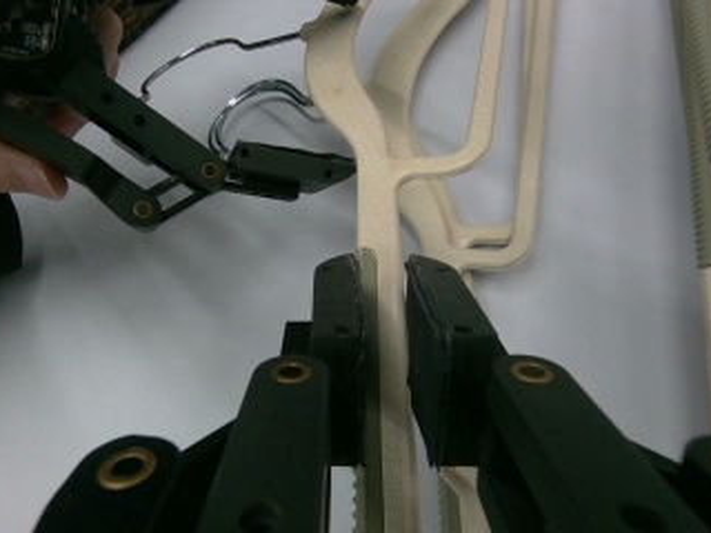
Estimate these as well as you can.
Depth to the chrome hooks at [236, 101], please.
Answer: From the lens, the chrome hooks at [236, 101] is about 249 millimetres away.
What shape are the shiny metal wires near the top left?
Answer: They are curved like hooks.
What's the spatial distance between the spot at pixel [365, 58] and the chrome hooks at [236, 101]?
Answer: The segment joining the spot at pixel [365, 58] and the chrome hooks at [236, 101] has a length of 70 millimetres.
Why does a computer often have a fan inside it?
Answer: The fan moves air over hot parts to keep them from overheating.
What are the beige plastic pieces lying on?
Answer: They are lying on a pale, whitish surface.
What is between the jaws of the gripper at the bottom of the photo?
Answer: A beige, hanger-like plastic piece.
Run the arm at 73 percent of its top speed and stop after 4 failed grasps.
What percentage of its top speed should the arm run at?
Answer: The arm should run at 73 percent of its top speed.
